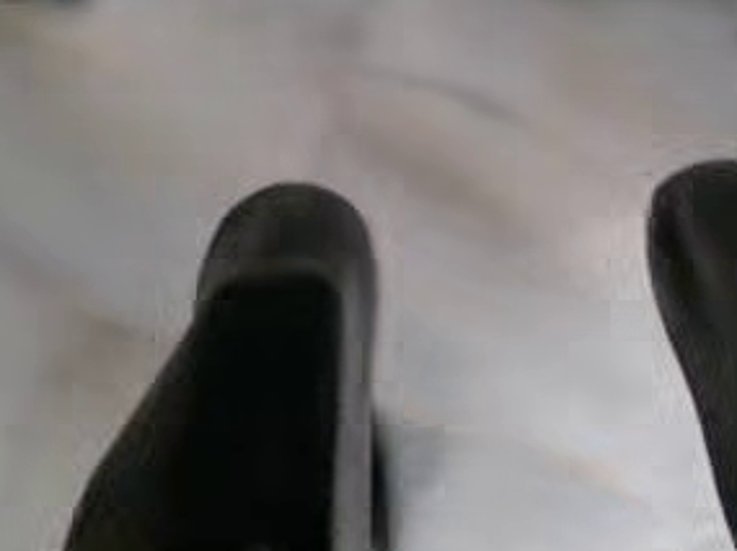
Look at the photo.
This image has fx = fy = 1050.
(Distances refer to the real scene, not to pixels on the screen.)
The direct distance between pixel (513, 195) and pixel (518, 228) works out to 2 cm.
The z-distance from the camera to pixel (301, 58) is 68 cm.
As far as I can tell, pixel (593, 417) is 63 cm from the camera.
